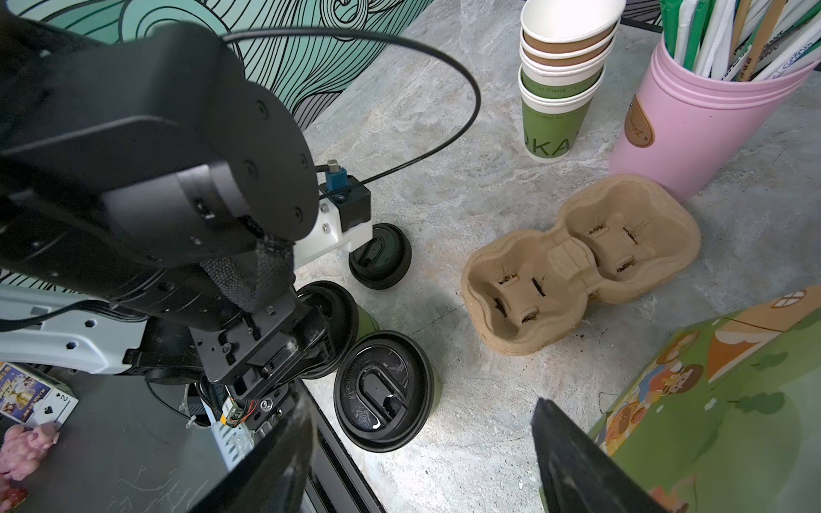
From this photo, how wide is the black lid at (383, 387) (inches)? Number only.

3.2

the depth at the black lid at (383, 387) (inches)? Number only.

9.1

